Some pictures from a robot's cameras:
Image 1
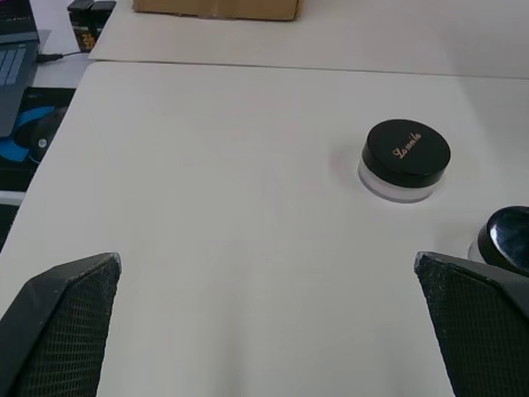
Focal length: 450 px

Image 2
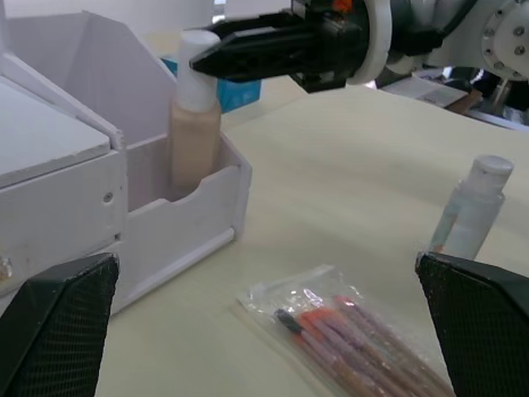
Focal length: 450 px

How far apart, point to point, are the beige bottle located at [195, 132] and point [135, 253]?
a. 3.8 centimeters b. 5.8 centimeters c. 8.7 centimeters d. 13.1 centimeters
c

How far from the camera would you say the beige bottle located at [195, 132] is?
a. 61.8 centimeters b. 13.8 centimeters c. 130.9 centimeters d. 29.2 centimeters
d

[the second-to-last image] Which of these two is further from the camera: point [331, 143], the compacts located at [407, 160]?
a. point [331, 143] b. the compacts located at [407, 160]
a

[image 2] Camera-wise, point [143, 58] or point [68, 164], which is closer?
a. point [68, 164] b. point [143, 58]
a

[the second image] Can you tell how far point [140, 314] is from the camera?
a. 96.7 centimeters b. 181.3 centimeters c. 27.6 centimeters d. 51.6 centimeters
c

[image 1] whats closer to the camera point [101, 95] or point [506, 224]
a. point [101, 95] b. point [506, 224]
b

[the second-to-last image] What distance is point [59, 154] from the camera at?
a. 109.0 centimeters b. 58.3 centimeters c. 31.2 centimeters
c

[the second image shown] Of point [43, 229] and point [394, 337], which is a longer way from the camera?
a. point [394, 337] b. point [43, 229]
a

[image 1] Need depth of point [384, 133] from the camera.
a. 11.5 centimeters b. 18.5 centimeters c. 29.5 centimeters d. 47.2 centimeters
c

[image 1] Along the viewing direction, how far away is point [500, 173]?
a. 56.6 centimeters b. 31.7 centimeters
b

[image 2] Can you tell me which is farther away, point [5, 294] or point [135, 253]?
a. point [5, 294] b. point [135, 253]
b

